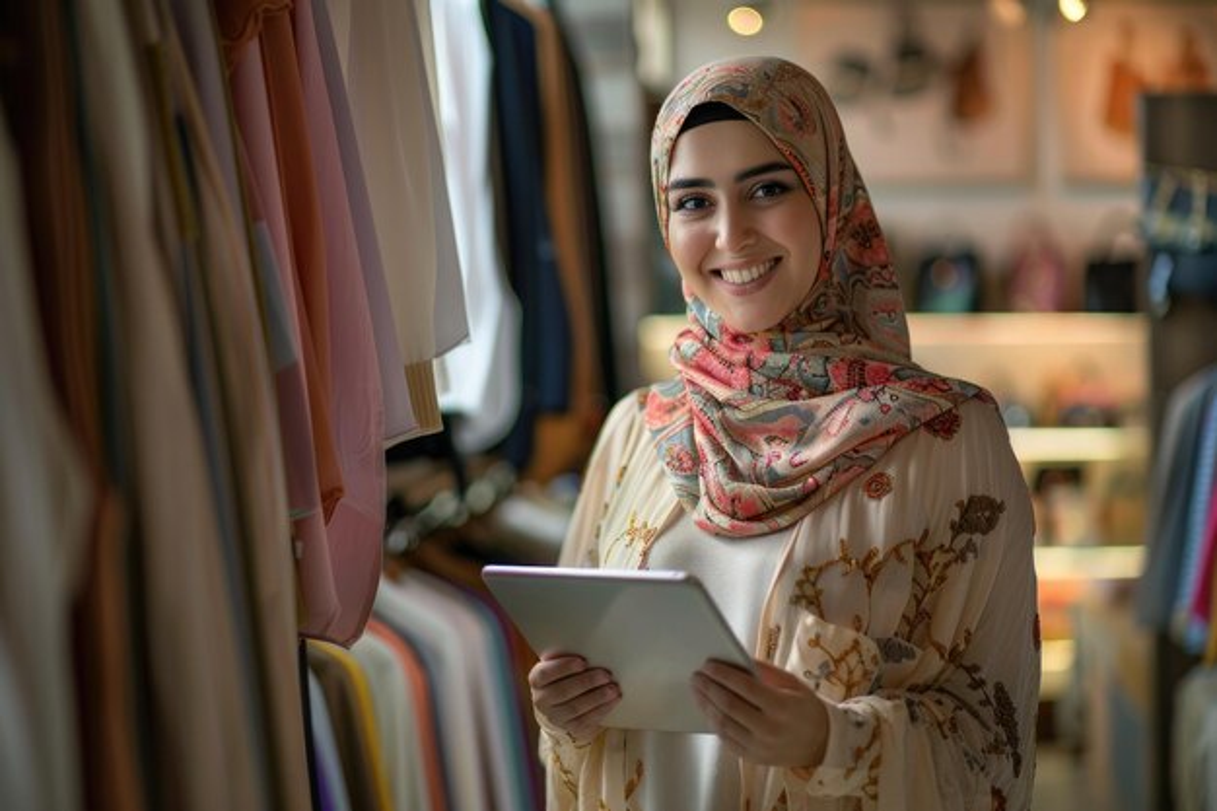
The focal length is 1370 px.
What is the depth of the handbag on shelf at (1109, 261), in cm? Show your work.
Edges: (1115, 210), (1112, 312)
True size ≈ 31.7 cm
Size in pixels = √((1115 − 1112)² + (312 − 210)²) = 102 px
Distance from the camera = focal length × true size ÷ size in pixels = 1370 × 31.7 ÷ 102 = 425.8 cm
